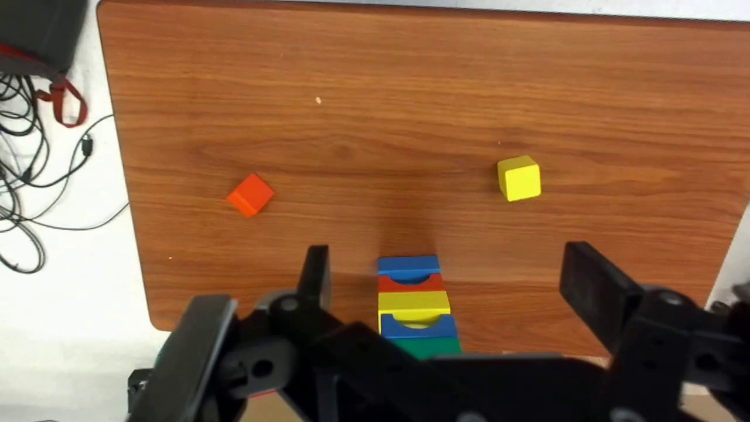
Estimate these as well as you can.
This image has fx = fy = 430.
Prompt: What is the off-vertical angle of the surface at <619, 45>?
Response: 90 deg

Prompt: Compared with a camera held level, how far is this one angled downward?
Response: 67 deg

